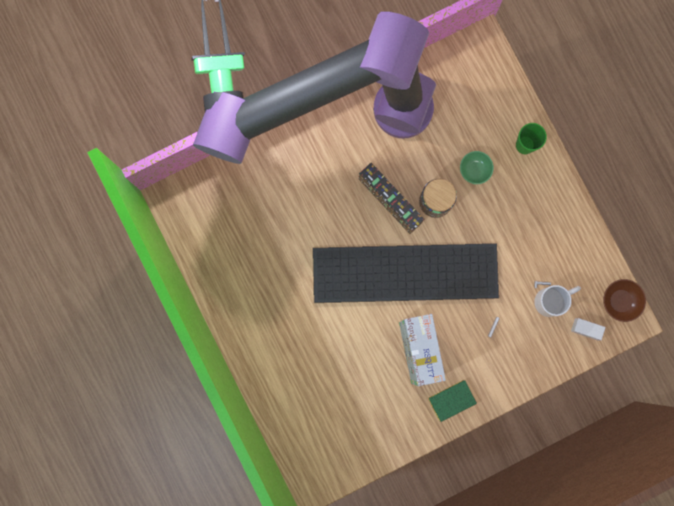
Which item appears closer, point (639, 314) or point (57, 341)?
point (639, 314)

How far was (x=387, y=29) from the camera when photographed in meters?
2.21

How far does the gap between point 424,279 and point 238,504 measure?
3.433 feet

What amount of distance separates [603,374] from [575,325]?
0.76 m

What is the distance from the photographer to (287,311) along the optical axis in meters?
2.67

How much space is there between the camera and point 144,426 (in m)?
3.32

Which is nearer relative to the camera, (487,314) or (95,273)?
(487,314)

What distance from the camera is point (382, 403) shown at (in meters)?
2.65

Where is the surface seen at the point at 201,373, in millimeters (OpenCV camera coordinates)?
(-262, 233, 2205)

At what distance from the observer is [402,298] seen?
265.9cm

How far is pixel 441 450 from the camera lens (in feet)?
10.88

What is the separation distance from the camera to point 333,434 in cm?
264.4

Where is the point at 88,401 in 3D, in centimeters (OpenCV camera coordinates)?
(-72.6, 43.5, 332.6)

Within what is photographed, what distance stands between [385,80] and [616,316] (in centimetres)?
83.6

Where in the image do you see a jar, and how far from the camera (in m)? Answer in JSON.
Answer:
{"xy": [437, 198], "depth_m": 2.580}

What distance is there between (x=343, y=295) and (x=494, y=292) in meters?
0.35

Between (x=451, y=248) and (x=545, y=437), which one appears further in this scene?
(x=545, y=437)

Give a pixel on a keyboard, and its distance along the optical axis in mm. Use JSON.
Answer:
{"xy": [405, 272], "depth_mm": 2665}

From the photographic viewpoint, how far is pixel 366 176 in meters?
2.61
